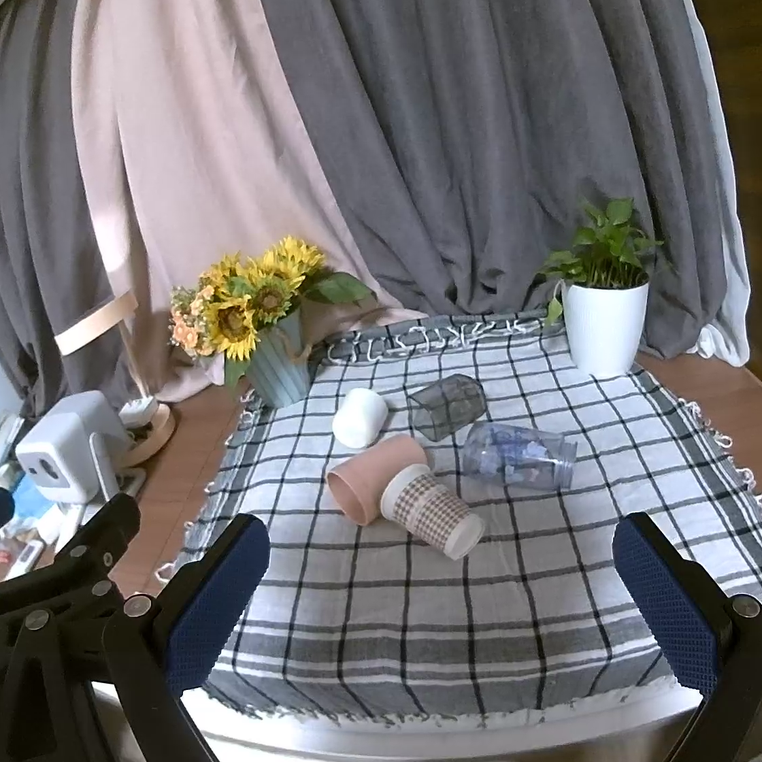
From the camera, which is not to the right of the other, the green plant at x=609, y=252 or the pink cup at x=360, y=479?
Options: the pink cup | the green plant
the pink cup
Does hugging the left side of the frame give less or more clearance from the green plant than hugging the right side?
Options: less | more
more
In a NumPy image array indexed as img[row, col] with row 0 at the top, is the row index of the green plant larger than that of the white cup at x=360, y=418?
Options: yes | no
no
